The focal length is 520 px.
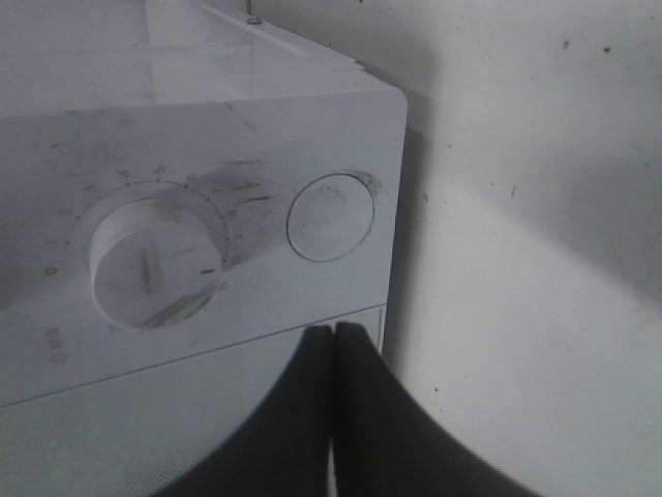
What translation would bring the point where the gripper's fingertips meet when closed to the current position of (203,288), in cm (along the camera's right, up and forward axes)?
(-4.0, 1.3, 3.9)

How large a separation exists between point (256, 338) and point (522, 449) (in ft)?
0.339

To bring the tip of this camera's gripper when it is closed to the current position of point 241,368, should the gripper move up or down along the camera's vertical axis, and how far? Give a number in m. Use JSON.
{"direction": "down", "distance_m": 0.023}

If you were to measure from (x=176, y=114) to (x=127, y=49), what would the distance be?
0.094m

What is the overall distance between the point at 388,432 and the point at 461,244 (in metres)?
0.130

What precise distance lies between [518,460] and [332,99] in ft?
0.464

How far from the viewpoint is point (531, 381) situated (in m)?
0.173

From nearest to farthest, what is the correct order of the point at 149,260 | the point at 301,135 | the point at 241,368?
the point at 149,260
the point at 301,135
the point at 241,368

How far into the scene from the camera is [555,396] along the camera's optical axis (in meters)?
0.163

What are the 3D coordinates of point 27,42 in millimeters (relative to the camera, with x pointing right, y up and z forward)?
(-131, 80, 225)

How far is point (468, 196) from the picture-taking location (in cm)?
18.9

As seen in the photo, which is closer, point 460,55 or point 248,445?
point 248,445

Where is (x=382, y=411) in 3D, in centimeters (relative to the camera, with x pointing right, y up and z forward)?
(0.8, -2.8, 8.0)

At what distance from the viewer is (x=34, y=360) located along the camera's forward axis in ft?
0.540

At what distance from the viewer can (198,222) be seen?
15.8cm

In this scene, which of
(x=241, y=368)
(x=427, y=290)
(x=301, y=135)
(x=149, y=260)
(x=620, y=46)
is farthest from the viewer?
(x=427, y=290)

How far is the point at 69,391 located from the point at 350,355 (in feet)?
0.402

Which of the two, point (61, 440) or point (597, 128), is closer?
point (597, 128)

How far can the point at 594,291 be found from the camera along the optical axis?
0.475 ft

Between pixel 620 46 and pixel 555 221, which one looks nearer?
pixel 620 46

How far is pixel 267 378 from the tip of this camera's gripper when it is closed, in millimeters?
99

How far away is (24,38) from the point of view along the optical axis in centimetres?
23.6

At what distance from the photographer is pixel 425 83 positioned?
203 millimetres

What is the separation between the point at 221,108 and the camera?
0.512ft

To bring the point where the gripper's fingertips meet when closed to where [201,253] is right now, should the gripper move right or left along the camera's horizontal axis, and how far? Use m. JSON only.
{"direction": "left", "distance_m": 0.039}

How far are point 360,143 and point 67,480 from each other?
0.535 ft

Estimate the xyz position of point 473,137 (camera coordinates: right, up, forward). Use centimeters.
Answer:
(5.0, 3.2, 18.1)
